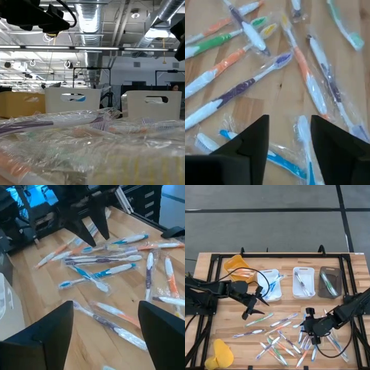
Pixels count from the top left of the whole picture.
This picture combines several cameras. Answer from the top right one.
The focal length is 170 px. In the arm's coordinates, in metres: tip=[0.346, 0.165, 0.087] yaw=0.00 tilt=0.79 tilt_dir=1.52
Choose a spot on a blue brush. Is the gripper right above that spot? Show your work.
Blue brush: pixel (282, 160)
Where the gripper would land: (279, 143)
Offset right in the image ≈ 0.004 m
Offset up in the image ≈ -0.020 m
Image right, in the arm's axes = (cos(yaw), sin(yaw)) = (cos(0.00), sin(0.00)) = (1.000, 0.000)
Image up, in the arm's axes = (-sin(yaw), cos(yaw)) = (0.000, 1.000)
Move = offset right · image right + offset up · image up = 0.004 · (1.000, 0.000) + (-0.020) · (0.000, 1.000) = (0.004, -0.020) m
New position = tip + move = (0.346, 0.165) + (0.004, -0.020) = (0.350, 0.145) m
Distance to move = √(0.004² + (-0.020)²) = 0.02040 m
Lined up (within 0.02 m)? 0.02040 ≥ 0.02, so no
